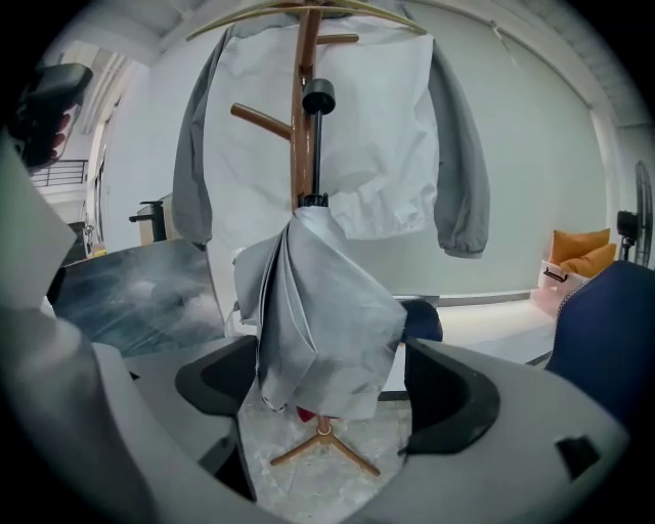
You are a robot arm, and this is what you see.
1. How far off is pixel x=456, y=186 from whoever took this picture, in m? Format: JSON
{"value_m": 0.186}
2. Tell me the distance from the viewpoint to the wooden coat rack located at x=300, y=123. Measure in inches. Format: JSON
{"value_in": 5.6}
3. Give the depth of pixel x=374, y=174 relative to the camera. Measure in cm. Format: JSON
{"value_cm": 19.0}
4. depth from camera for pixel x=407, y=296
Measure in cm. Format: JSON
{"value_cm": 62.9}
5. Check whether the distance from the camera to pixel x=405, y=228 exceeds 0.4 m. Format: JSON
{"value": false}
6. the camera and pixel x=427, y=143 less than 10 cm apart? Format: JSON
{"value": false}
